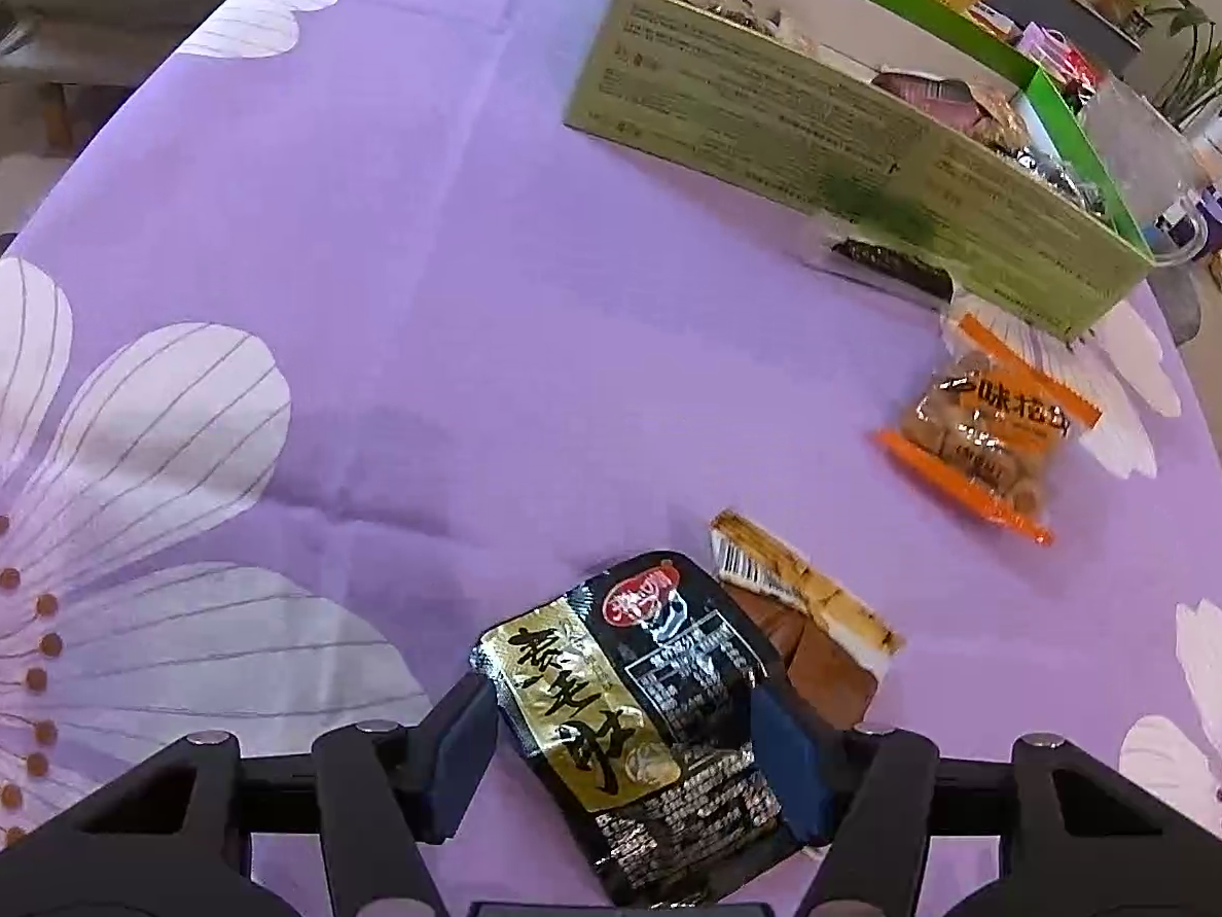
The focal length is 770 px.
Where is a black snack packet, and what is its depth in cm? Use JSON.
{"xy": [627, 680], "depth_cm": 15.3}
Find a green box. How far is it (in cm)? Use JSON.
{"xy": [713, 96], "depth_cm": 25.6}
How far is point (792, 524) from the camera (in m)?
0.220
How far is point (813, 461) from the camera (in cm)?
23.5
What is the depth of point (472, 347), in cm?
21.1
